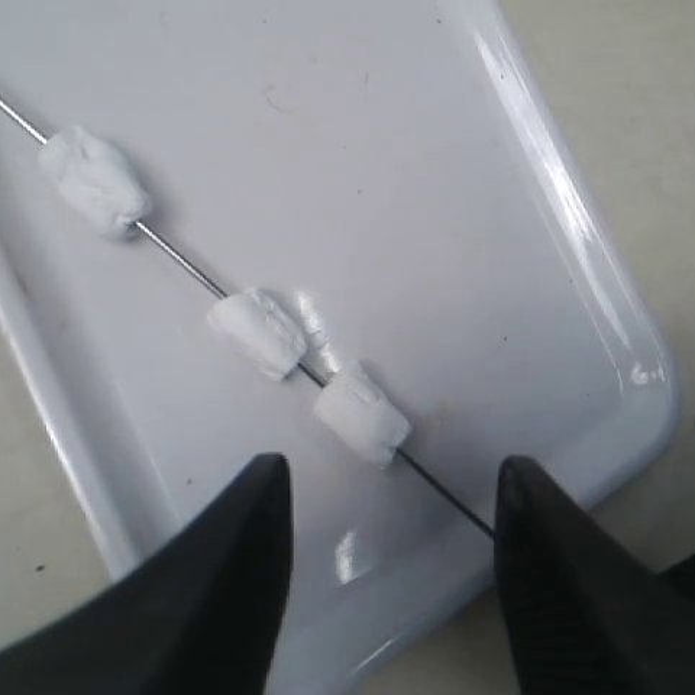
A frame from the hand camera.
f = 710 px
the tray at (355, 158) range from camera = 23 cm
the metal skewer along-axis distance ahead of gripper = 9 cm
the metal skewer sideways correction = left 6 cm
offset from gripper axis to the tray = left 1 cm, up 4 cm
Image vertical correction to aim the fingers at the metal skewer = up
